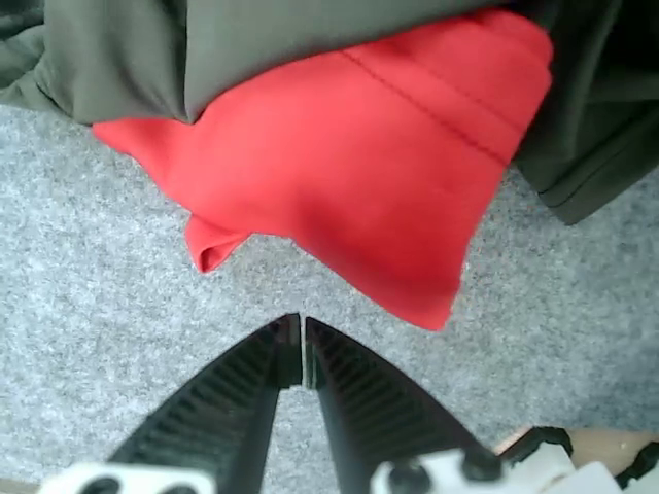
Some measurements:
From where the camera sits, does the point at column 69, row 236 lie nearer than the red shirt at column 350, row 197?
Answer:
No.
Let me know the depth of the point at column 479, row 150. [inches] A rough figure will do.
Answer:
4 in.
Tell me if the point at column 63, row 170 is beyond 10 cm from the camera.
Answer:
Yes.
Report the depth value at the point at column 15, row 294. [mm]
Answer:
210 mm.
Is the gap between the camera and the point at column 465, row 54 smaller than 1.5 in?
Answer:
No.
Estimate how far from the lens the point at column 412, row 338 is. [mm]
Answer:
205 mm.
